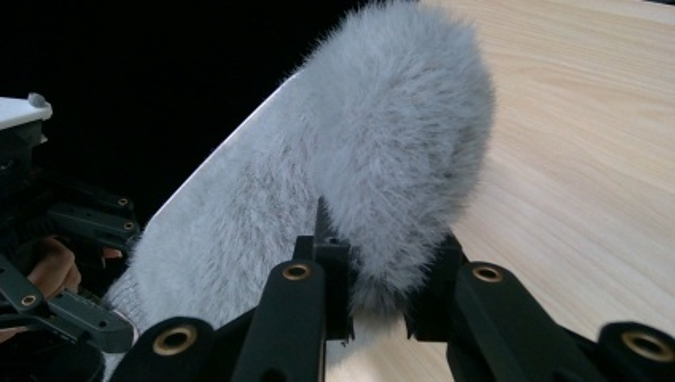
> Now determine: the fur at column 382, row 191 or the point at column 296, row 164, which is farther from the camera?
point at column 296, row 164
> Estimate the true distance between the point at column 379, row 257 and the point at column 634, row 120. Measure in centimeters. Round it.
33
> Estimate the camera's range to the point at column 634, row 120. Measure in centimeters. Round it.
29
> From the camera's viewpoint, is the point at column 465, row 311 closer in than the point at column 54, row 217? Write 1 for yes and 0 for no.
1
> What distance separates the point at column 433, row 83 from the camera? Measure in centimeters. Round it.
8
> Find the depth of the point at column 647, row 16. Measure in centimeters. Round it.
33
